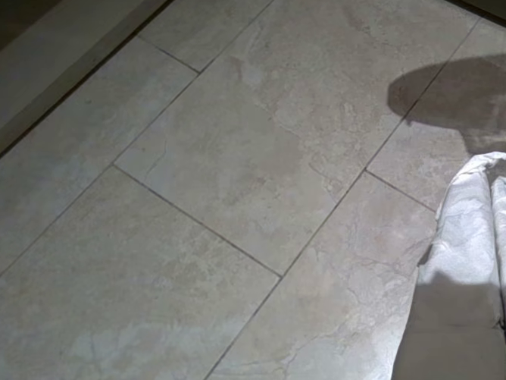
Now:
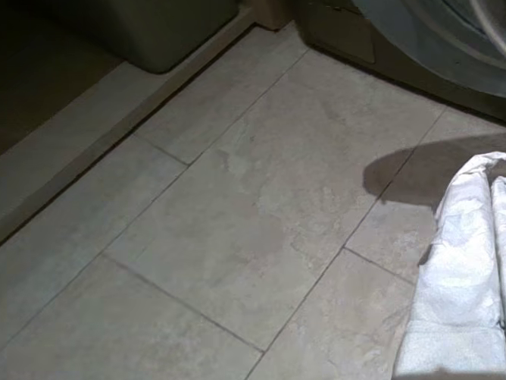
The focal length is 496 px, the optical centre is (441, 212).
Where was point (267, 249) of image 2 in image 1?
[284, 168]
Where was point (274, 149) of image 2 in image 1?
[291, 59]
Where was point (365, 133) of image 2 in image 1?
[390, 45]
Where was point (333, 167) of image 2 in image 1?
[355, 81]
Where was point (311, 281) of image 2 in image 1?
[331, 205]
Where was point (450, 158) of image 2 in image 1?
[482, 77]
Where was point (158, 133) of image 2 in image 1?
[166, 35]
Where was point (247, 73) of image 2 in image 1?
out of view
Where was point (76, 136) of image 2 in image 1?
[77, 35]
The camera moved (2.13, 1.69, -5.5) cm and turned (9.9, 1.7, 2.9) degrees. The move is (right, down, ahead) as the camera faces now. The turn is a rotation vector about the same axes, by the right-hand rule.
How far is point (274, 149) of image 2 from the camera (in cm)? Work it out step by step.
Match in image 1: (291, 59)
Lens distortion: small
Without the rotation = (291, 59) rotated by (-9.9, -1.7, -2.9) degrees = (275, 156)
Parallax in y = 156 - 149 = 7 px, too small to triangulate
Depth by eye: about 93.2 cm
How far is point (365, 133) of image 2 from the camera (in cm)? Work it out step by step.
Match in image 1: (390, 45)
Lens distortion: small
Without the rotation = (390, 45) rotated by (-9.9, -1.7, -2.9) degrees = (371, 139)
Parallax in x = 371 - 365 = 6 px, too small to triangulate
Depth by eye: about 95.8 cm
